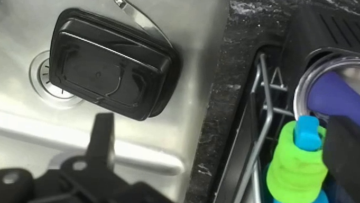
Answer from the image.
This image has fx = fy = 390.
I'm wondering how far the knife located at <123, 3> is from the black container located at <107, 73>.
11.9 centimetres.
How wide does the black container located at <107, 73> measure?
14.8 centimetres.
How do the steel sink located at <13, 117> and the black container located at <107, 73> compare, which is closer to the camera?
The black container.
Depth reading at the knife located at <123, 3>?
61.4 centimetres.
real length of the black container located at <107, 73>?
22.0 centimetres.
